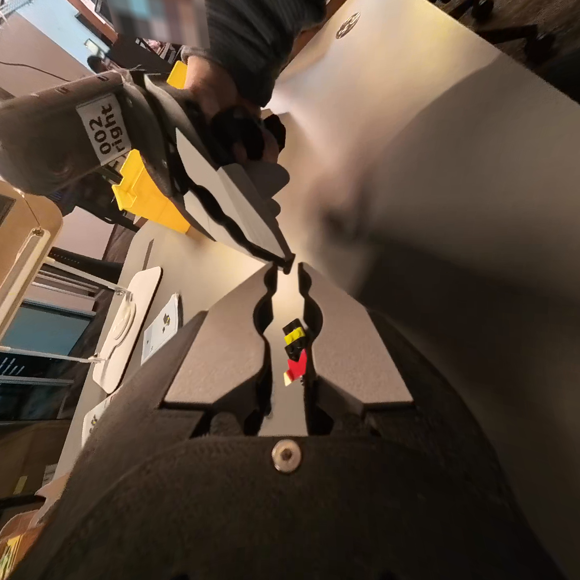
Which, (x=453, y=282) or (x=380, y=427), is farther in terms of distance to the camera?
(x=453, y=282)

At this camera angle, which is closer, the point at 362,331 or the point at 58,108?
the point at 362,331

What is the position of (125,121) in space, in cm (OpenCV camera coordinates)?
(-12.1, -12.3, 17.8)

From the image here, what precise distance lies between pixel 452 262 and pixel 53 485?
0.606 meters

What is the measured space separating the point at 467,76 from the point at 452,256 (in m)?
0.148

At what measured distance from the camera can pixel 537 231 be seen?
12.2cm

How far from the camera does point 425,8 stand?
0.239 m

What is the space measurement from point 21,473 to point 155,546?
2927mm

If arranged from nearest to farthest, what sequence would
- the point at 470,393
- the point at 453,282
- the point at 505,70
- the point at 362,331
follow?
the point at 362,331 < the point at 470,393 < the point at 453,282 < the point at 505,70

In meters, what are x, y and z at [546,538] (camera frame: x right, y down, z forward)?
(0.094, 0.091, 0.089)

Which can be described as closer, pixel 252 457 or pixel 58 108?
pixel 252 457

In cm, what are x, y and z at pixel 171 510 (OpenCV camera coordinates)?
(-2.1, 3.9, 4.3)

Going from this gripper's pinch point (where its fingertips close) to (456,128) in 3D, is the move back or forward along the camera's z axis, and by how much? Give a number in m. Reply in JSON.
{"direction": "forward", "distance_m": 0.019}

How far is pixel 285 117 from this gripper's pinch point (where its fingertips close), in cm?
30.7

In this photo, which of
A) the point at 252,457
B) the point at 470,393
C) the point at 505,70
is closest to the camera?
the point at 252,457

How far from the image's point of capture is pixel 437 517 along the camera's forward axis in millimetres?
42

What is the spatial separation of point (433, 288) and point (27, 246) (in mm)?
520

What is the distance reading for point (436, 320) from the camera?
0.137 metres

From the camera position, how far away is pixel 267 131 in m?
0.194

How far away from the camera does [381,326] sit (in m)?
0.089

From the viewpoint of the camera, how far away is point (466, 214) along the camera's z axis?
0.481 feet

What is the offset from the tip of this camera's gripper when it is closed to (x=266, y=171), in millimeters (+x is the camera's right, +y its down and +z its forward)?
(-16, -67, 17)

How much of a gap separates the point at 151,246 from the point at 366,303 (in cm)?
54.8

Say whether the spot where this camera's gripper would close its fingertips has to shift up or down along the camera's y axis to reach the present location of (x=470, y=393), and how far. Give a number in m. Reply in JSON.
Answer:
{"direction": "down", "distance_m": 0.065}

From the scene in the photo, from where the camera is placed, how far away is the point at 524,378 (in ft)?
0.351

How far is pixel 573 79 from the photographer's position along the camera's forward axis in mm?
195

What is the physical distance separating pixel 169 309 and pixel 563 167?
40.3 centimetres
